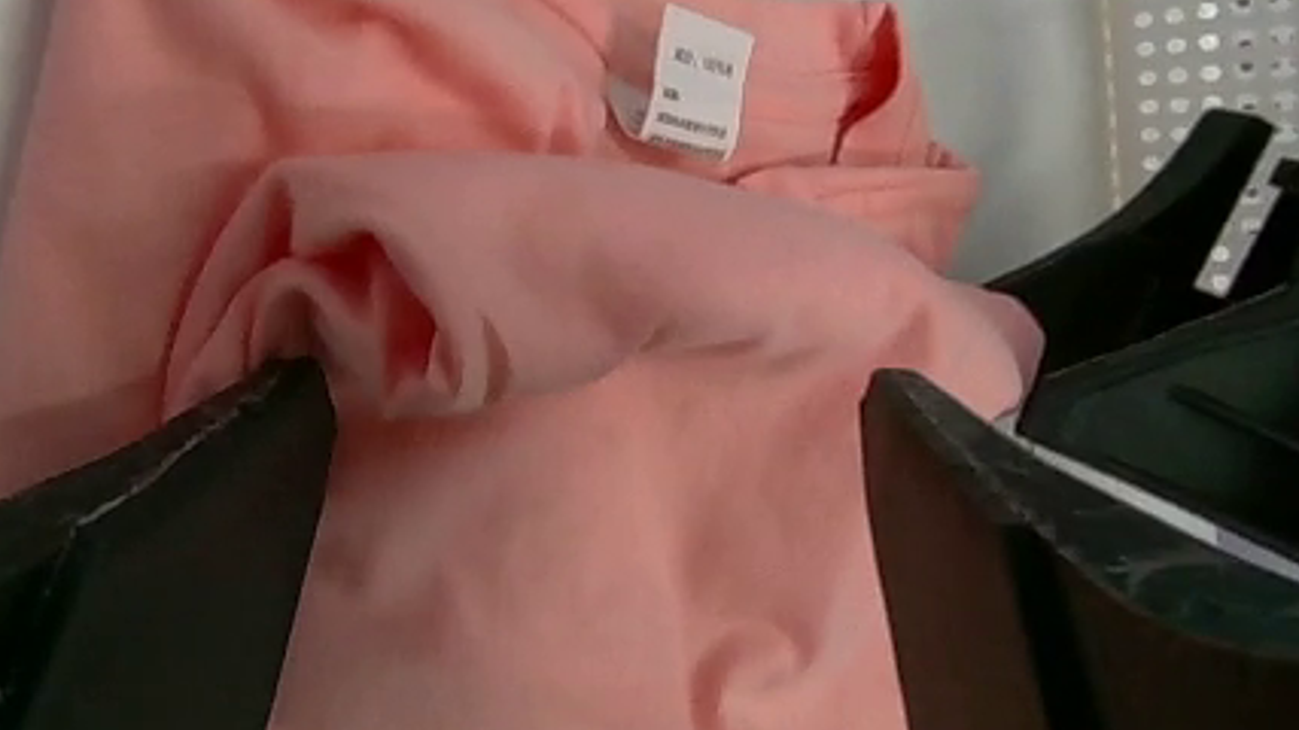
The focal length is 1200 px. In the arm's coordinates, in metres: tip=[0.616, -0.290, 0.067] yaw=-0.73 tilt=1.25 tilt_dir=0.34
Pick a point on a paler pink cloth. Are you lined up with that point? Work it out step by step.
Paler pink cloth: at (588, 725)
Spot straight below the gripper: (529, 391)
Offset right in the image ≈ 0.025 m
Offset up in the image ≈ -0.050 m
Image right, in the arm's axes = (cos(yaw), sin(yaw)) = (cos(-0.73), sin(-0.73)) = (0.745, -0.667)
Image up, in the arm's axes = (-sin(yaw), cos(yaw)) = (0.667, 0.745)
Move = offset right × image right + offset up × image up = 0.025 × (0.745, -0.667) + (-0.050) × (0.667, 0.745) = (-0.015, -0.054) m
Target = tip + move = (0.616, -0.290) + (-0.015, -0.054) = (0.601, -0.344) m
Length of the move = √((-0.015)² + (-0.054)²) = 0.056 m
Lined up (within 0.02 m)? 0.056 ≥ 0.02, so no
